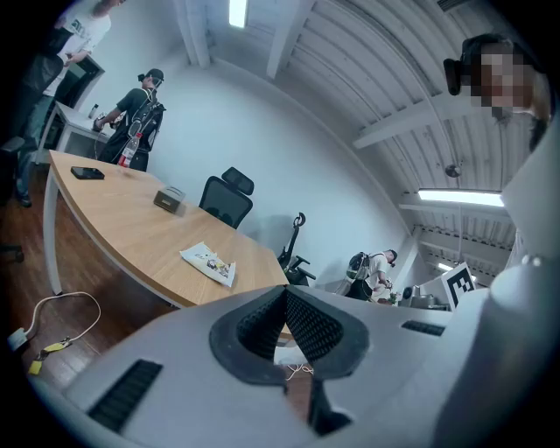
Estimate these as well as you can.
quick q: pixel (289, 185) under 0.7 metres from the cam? no
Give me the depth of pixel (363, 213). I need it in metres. 2.25
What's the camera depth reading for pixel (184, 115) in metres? 1.28
